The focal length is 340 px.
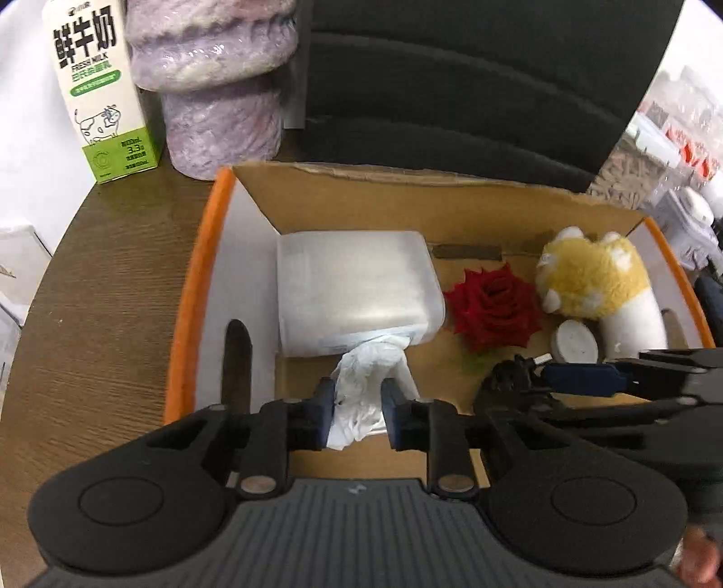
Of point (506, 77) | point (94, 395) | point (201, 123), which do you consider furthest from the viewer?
point (201, 123)

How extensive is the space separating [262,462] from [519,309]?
0.553ft

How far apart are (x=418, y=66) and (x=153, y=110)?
0.226 metres

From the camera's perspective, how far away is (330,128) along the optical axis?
219 mm

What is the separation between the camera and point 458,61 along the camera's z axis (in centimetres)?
17.2

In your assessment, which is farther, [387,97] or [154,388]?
[387,97]

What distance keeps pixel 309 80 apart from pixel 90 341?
0.743ft

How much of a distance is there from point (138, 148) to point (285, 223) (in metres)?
0.186

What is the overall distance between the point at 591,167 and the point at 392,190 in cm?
20.0

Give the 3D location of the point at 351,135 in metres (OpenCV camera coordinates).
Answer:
(-0.006, -0.122, 0.225)

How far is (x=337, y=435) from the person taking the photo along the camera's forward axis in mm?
149

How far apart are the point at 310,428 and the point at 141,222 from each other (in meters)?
0.232

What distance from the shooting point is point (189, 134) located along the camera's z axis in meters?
0.215

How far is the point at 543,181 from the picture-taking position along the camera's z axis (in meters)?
0.250

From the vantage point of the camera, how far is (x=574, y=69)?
158mm

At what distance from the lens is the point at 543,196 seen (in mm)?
190

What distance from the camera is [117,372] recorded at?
16.5cm

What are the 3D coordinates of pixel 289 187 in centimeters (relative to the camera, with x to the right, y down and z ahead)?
(-3.9, -6.4, 17.8)

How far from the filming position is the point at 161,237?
21.9cm

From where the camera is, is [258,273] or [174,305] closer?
[258,273]

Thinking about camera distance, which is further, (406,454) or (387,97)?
(387,97)

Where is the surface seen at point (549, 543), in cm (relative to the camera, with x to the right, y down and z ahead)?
(3.1, 3.9, 3.8)

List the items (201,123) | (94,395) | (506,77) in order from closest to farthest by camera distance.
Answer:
(94,395) → (506,77) → (201,123)
